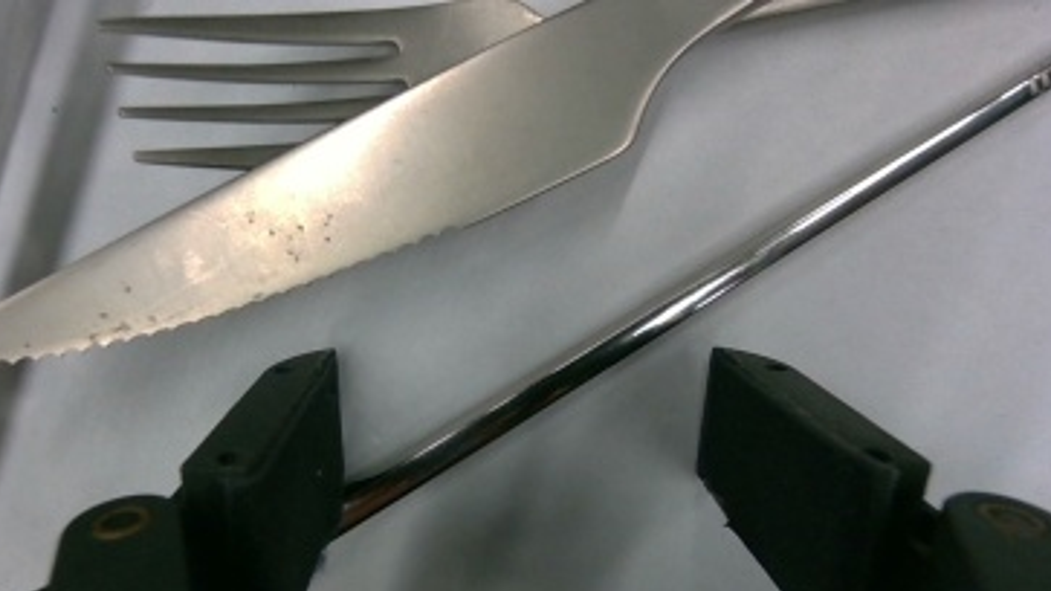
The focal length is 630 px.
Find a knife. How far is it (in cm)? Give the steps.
Location: (438, 160)
Opposite edges: (320, 138), (380, 254)
Apparent size = sqrt((380 - 320)^2 + (254 - 138)^2) = 131 px
Actual size: about 1.7 cm
Distance = focal length * actual size / apparent size = 630 * 1.7 / 131 = 8.2 cm
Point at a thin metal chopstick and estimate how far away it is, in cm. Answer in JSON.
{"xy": [369, 493], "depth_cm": 10.6}
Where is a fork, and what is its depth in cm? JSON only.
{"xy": [418, 39], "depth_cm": 9.8}
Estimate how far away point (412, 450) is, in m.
0.10
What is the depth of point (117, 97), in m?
0.10
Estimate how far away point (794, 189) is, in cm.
10.1
